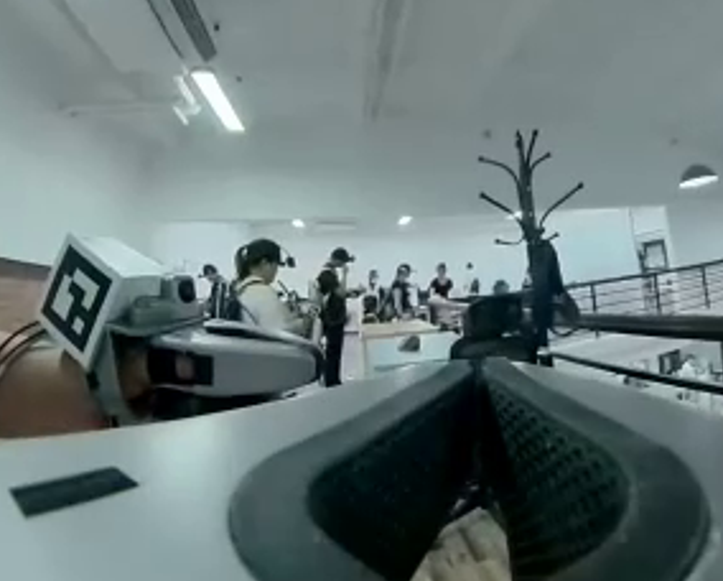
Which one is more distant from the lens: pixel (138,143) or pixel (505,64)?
Pixel (138,143)
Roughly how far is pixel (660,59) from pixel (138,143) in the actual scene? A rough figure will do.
Around 21ft
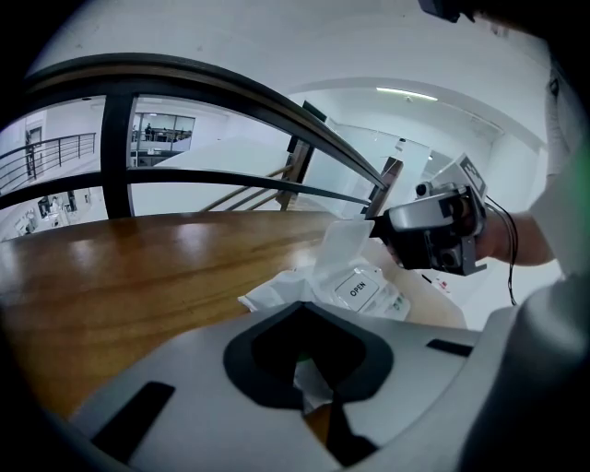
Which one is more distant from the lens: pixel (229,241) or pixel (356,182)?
Pixel (356,182)
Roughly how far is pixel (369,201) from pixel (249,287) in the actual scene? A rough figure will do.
Around 4ft
